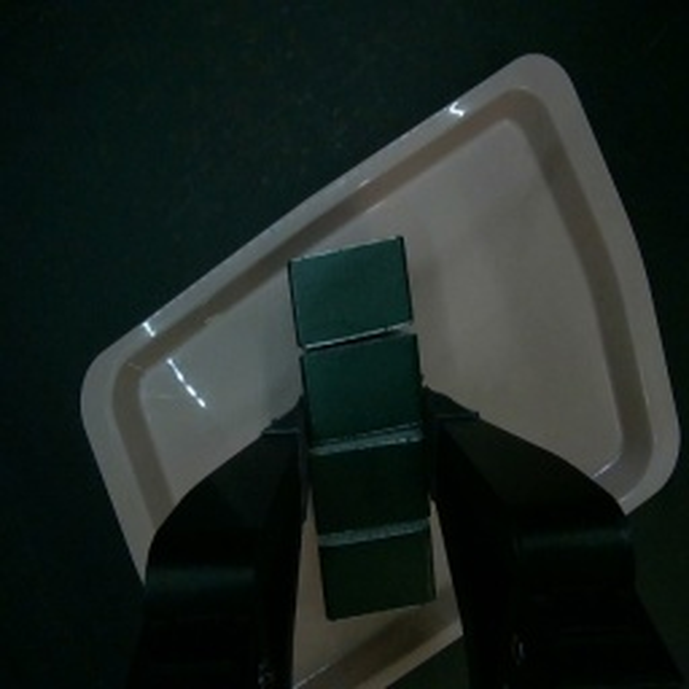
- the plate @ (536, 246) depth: 17.3 cm.
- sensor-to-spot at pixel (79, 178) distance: 17.4 cm.
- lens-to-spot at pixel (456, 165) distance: 17.1 cm.
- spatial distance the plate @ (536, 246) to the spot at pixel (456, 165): 4.2 cm.
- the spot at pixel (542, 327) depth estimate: 17.5 cm.
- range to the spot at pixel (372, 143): 17.4 cm.
